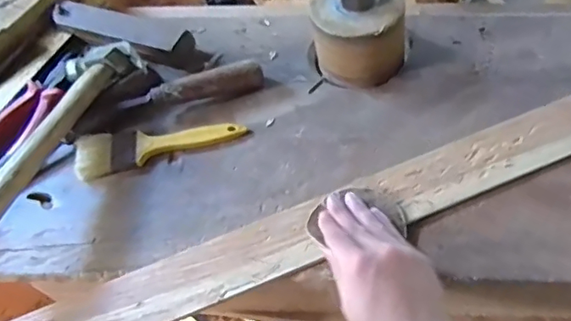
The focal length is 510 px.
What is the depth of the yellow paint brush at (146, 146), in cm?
55.1
